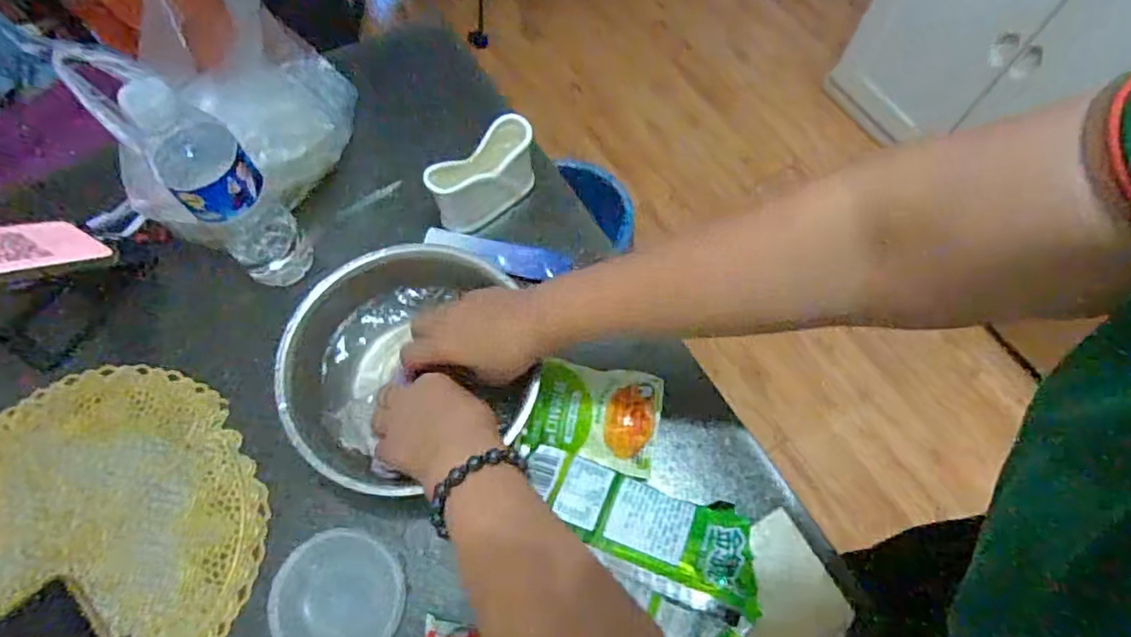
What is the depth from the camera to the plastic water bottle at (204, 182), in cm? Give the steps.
Edge pixels: (128, 80), (295, 283)
Real size across the view ≈ 22.3 cm
Size in the image = sqrt((295 - 128)^2 + (283 - 80)^2) = 263 px
Focal length ≈ 620 px
Distance = focal length * real size / size in the image = 620 * 22.3 / 263 = 52.6 cm
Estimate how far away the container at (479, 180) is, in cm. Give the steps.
Edge pixels: (434, 201), (533, 132)
Real size across the view ≈ 12.1 cm
Size in the image = sqrt((533 - 434)^2 + (201 - 132)^2) = 121 px
Distance = focal length * real size / size in the image = 620 * 12.1 / 121 = 62.0 cm
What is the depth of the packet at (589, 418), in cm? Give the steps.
Edge pixels: (533, 401), (658, 428)
Real size across the view ≈ 11.5 cm
Size in the image = sqrt((658 - 533)^2 + (428 - 401)^2) = 128 px
Distance = focal length * real size / size in the image = 620 * 11.5 / 128 = 55.7 cm
